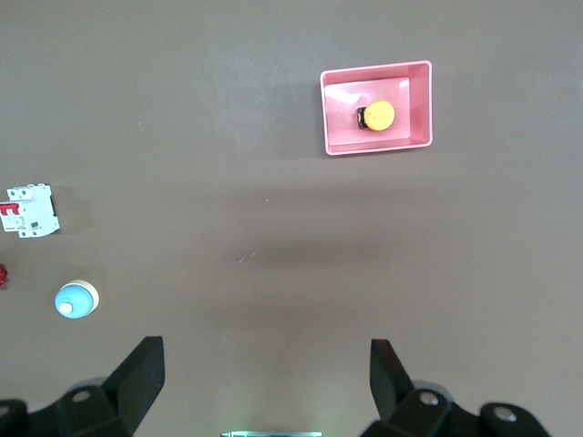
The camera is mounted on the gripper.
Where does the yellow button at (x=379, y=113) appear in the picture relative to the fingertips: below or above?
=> Above.
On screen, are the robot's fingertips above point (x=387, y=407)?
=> Yes.
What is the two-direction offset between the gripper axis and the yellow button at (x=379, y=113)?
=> 12.4 cm right, 16.3 cm up.
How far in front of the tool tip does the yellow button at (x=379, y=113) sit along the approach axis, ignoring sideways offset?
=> Approximately 31.0 cm.
